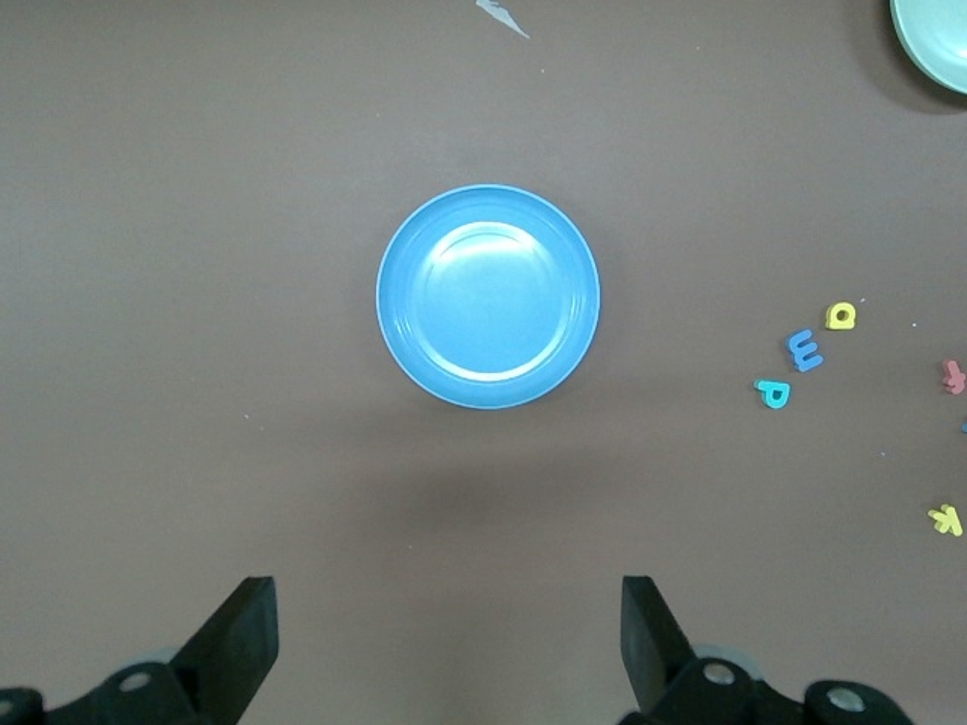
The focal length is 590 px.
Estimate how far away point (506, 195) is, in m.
0.509
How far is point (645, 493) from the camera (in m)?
0.573
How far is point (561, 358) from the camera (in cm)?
53.4
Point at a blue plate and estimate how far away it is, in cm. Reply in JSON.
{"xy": [487, 296], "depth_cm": 53.4}
